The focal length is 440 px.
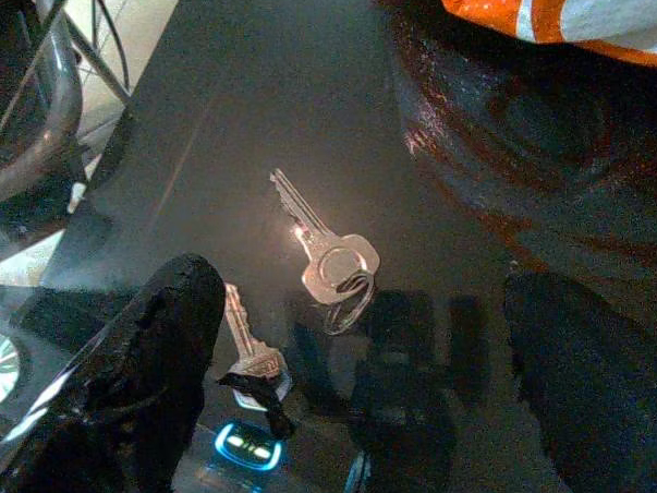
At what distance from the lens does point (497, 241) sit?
0.199 meters

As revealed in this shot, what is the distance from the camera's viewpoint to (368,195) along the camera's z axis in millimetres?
216

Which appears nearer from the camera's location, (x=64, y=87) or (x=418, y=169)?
(x=418, y=169)

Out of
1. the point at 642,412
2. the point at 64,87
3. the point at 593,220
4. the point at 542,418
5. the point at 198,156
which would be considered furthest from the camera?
the point at 64,87

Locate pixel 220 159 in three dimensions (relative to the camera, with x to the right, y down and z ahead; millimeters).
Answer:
(-58, -46, 237)

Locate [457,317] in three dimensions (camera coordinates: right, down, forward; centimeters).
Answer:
(5.6, 3.1, 19.4)

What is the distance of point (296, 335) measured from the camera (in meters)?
0.206

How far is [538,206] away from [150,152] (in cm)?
20.3

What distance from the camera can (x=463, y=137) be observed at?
0.211 meters

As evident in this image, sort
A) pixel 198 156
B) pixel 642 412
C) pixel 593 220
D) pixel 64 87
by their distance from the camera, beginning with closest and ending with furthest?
pixel 642 412
pixel 593 220
pixel 198 156
pixel 64 87

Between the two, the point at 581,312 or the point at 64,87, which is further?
the point at 64,87

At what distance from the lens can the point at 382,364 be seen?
19.6 cm

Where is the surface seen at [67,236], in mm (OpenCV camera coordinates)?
(-146, -6, 247)

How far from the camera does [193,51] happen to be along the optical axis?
25.6 centimetres

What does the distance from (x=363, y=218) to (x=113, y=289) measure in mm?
135

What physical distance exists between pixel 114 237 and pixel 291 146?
0.353ft

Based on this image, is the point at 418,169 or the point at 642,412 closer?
the point at 642,412

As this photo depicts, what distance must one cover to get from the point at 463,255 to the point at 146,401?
0.527 feet

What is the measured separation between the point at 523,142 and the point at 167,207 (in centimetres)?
18.2

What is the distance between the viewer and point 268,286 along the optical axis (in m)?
0.215

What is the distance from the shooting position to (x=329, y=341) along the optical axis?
202mm

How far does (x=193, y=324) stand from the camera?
0.085m

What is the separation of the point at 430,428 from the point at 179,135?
196mm
